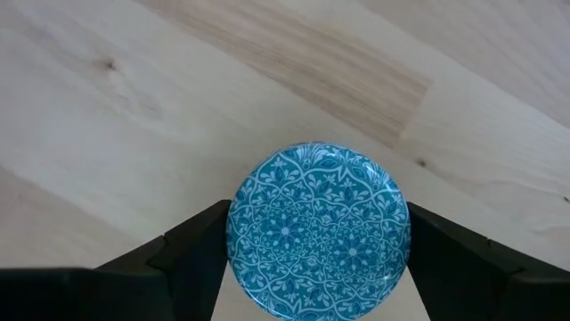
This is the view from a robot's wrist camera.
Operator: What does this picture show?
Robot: A round blue object with a white floral pattern sits between two black gripper fingers, above a pale wooden surface.
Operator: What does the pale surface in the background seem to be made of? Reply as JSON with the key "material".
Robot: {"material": "wood"}
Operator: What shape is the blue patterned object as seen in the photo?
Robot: Round, like a circle
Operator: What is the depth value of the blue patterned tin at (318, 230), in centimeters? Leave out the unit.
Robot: 9
